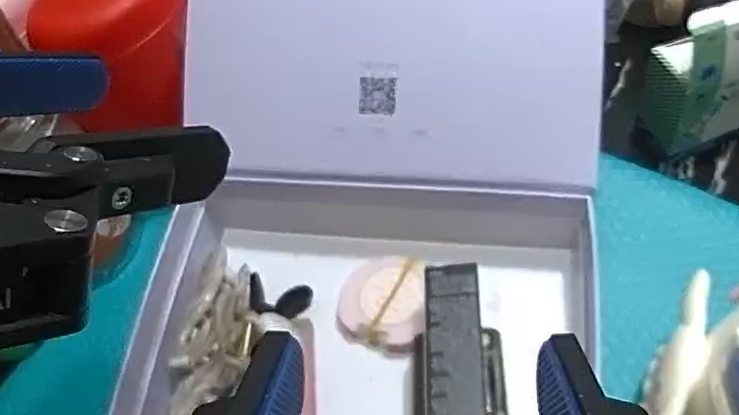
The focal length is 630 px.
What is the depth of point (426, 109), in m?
0.310
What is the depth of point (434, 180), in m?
0.315
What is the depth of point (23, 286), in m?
0.078
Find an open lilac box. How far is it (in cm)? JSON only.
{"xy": [539, 284], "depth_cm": 33.8}
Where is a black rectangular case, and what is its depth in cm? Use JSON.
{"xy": [456, 387], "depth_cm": 25.5}
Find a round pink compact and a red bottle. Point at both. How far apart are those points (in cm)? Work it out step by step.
Round pink compact: pixel (383, 302), depth ≈ 32.9 cm
Red bottle: pixel (111, 24), depth ≈ 29.2 cm
Offset across the image ≈ 20.2 cm
Depth offset = 32.9 − 29.2 = 3.7 cm
Distance = √(offset across the image² + depth offset²) = √(20.2² + 3.7²) = 20.5 cm
